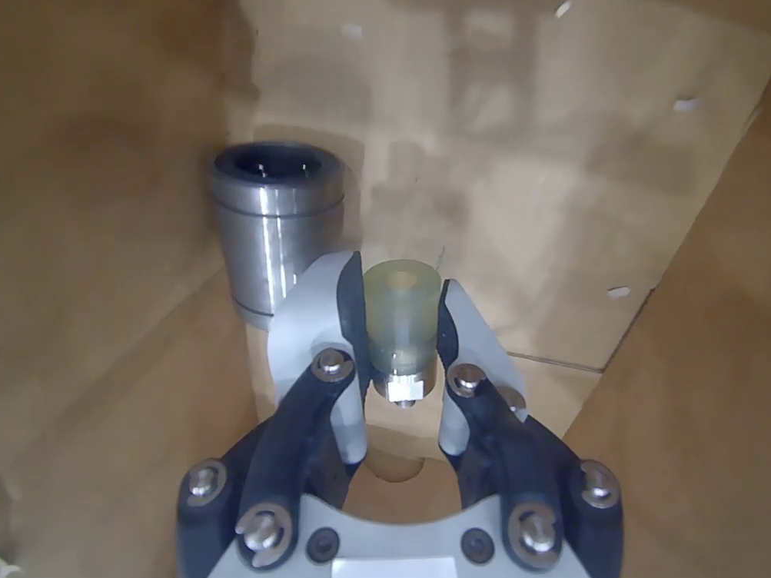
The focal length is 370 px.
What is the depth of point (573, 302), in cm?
19.5
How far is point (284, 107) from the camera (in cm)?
16.0
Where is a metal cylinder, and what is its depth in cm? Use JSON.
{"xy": [278, 194], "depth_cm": 12.7}
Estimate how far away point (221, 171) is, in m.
0.13
